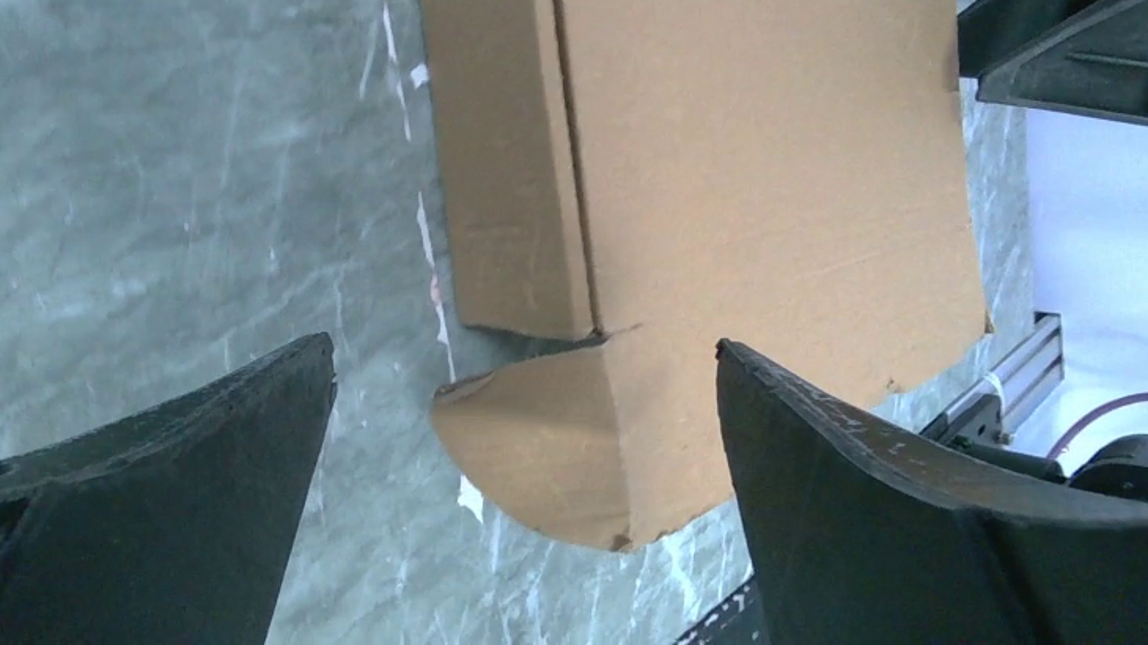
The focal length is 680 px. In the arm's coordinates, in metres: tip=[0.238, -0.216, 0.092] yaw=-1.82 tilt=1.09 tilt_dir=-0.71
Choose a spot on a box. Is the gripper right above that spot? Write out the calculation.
Box: at (692, 40)
Spot straight below the gripper: (367, 334)
Gap right in the image ≈ 0.069 m
Gap up in the image ≈ 0.089 m
Image right, in the arm's axes = (cos(yaw), sin(yaw)) = (cos(-1.82), sin(-1.82)) = (-0.247, -0.969)
Image up, in the arm's axes = (-sin(yaw), cos(yaw)) = (0.969, -0.247)
Move = gap right · image right + gap up · image up = 0.069 · (-0.247, -0.969) + 0.089 · (0.969, -0.247) = (0.069, -0.089) m
Target = tip + move = (0.238, -0.216) + (0.069, -0.089) = (0.307, -0.305) m
Distance to move = √(0.069² + (-0.089)²) = 0.113 m
Lined up (within 0.02 m)? 0.113 ≥ 0.02, so no
